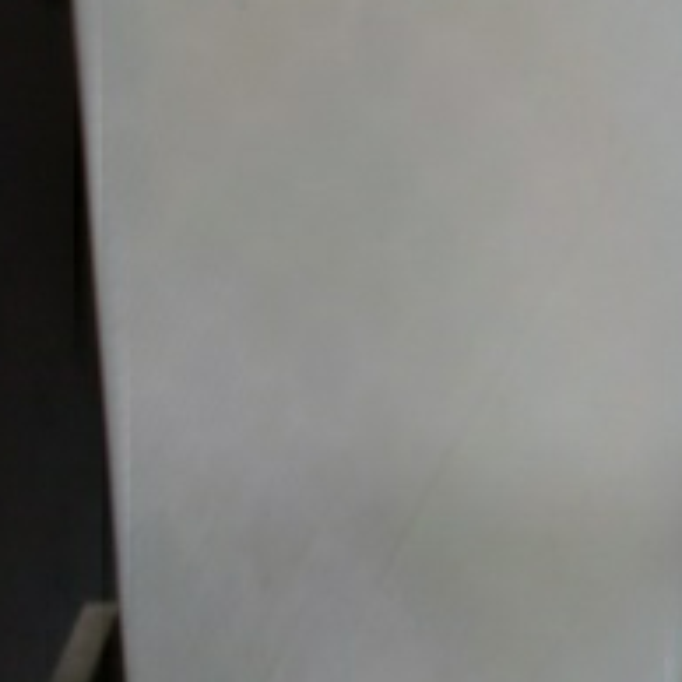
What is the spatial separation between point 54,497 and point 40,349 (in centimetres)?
3.3

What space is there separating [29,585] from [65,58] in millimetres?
112

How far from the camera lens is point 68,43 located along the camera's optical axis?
0.634 feet

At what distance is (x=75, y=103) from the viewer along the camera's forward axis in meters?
0.196

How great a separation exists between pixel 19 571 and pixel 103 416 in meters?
0.045

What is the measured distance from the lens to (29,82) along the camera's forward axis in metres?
0.192

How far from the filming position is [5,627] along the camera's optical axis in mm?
216

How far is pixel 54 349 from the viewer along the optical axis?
207 mm

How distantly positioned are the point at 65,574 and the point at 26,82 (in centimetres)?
10.4

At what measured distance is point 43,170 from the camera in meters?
0.197

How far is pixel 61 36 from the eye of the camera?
0.631ft

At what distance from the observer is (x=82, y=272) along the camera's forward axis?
0.205 metres

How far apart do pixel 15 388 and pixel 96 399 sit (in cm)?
2.7

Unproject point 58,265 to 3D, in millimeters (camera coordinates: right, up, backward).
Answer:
(-101, 15, -203)

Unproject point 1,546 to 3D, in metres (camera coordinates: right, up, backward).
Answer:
(-0.126, -0.043, -0.211)

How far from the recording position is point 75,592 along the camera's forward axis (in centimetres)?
22.2

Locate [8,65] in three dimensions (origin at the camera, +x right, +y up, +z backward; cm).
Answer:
(-11.0, 5.2, -18.9)
